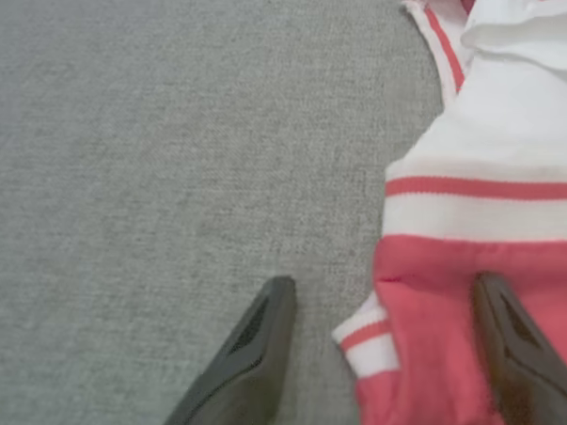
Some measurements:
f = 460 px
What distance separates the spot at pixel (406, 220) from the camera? The depth is 9.7 centimetres.
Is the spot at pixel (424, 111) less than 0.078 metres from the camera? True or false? false
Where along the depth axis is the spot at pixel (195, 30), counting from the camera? Close to 19.0 centimetres.
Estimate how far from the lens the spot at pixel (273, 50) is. Estimated at 17.0 centimetres.
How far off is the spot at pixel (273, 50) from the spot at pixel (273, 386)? Straight line: 12.4 centimetres.
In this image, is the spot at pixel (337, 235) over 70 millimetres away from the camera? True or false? true
